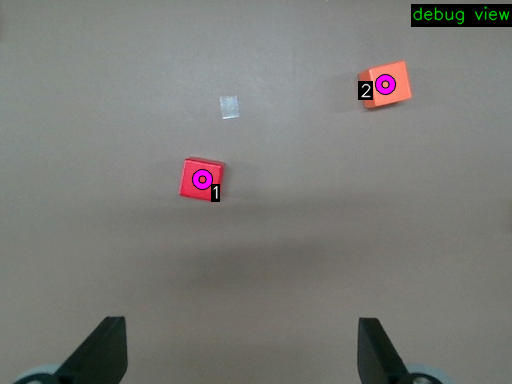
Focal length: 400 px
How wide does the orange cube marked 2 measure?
63 mm

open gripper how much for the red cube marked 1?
55 mm

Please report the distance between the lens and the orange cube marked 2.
507 mm

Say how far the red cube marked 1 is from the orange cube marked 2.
265 mm

